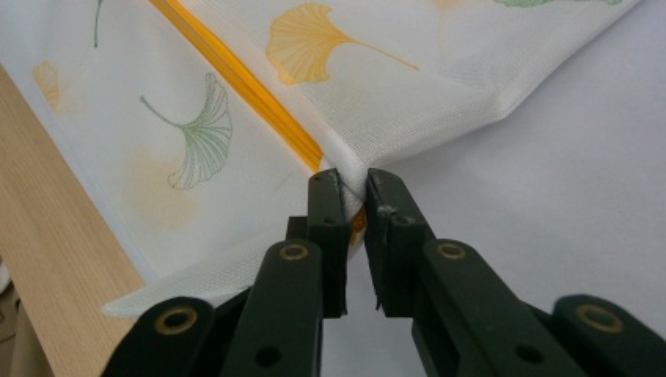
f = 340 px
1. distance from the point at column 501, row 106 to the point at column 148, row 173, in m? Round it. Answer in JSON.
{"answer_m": 0.18}
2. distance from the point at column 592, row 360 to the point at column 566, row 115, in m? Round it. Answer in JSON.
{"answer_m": 0.12}
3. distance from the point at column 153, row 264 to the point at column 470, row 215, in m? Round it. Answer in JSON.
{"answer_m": 0.16}
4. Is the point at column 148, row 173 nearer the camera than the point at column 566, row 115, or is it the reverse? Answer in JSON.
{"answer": "point at column 566, row 115"}
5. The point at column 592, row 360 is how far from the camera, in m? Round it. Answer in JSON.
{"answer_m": 0.05}
